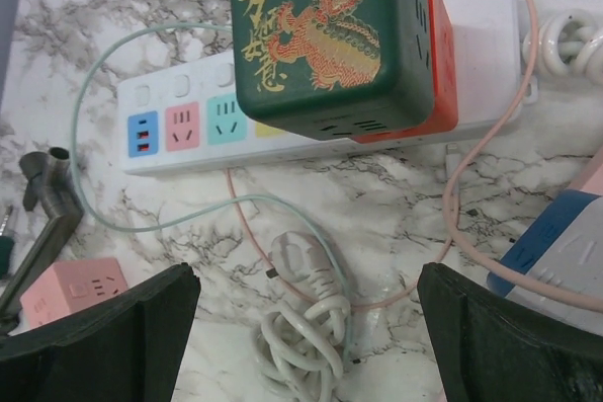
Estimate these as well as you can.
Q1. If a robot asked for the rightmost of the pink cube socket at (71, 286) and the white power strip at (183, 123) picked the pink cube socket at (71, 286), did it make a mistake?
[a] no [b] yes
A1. b

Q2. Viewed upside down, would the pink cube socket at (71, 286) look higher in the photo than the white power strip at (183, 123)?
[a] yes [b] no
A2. a

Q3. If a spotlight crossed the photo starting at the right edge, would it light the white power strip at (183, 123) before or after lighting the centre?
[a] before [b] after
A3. b

